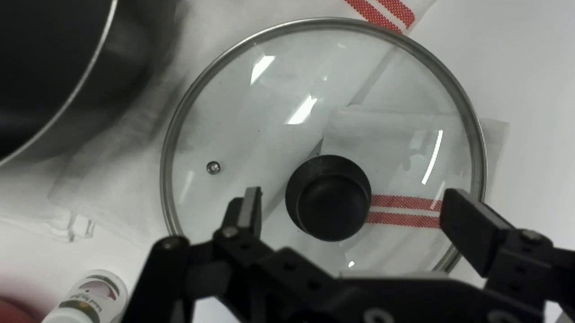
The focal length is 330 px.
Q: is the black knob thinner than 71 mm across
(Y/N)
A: Y
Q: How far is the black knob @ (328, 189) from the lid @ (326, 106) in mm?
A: 79
